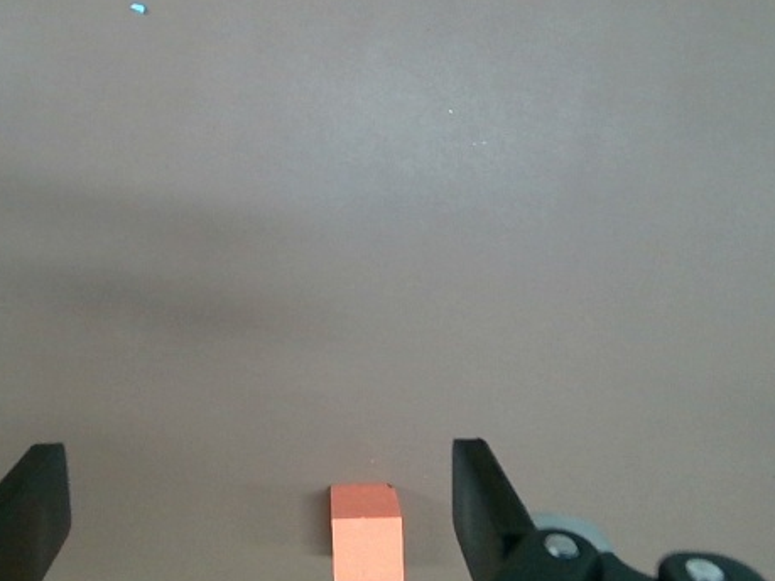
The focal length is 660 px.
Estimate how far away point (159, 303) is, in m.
0.594
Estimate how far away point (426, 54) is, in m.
0.574
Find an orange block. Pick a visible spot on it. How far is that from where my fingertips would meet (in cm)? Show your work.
Where the fingertips would meet: pixel (261, 448), depth ≈ 16.4 cm
Orange block: pixel (365, 512), depth ≈ 56.6 cm
Forward = object depth - fingertip depth = 56.6 - 16.4 = 40.2 cm
Right of the fingertips ≈ 6.4 cm
Down from the fingertips ≈ 20.3 cm
Total distance = sqrt(forward^2 + right^2 + down^2) = sqrt(40.2^2 + 6.4^2 + 20.3^2) = 45.5 cm
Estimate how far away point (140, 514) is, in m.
0.612
